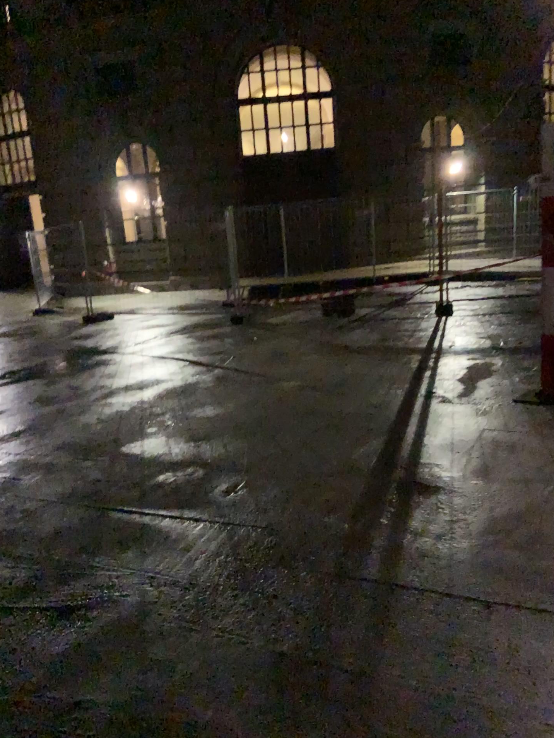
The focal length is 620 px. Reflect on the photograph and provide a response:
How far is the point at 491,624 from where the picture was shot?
214 centimetres

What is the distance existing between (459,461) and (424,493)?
19.3 inches

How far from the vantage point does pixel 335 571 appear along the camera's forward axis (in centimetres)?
254

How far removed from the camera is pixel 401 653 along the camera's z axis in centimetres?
203

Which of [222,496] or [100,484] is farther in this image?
[100,484]

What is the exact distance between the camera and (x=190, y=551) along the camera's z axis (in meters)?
2.77

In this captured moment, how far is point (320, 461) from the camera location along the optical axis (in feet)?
12.5

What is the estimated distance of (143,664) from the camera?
6.81 ft

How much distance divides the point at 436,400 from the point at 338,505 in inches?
72.5

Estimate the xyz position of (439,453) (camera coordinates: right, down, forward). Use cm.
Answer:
(99, 51, 377)

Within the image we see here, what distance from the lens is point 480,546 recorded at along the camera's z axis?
8.80 feet

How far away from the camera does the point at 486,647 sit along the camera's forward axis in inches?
79.8

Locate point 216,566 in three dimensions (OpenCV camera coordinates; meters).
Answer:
(-0.26, 0.84, 2.64)

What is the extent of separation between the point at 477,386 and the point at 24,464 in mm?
3402

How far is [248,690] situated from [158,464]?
6.95 feet

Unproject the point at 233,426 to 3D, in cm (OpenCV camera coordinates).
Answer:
(-32, 43, 460)

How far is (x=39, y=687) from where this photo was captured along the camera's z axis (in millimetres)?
1991

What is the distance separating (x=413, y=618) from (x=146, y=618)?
980mm

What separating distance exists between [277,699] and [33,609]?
110 centimetres
